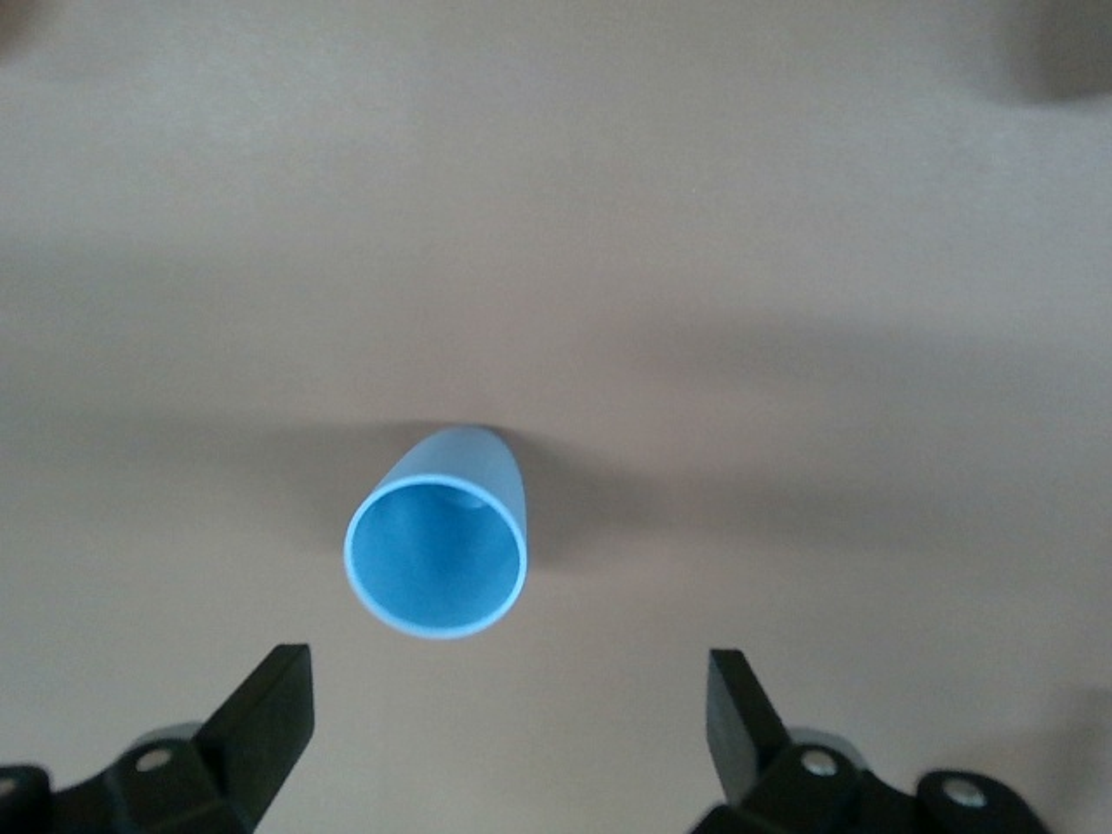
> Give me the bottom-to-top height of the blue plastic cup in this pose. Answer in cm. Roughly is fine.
10
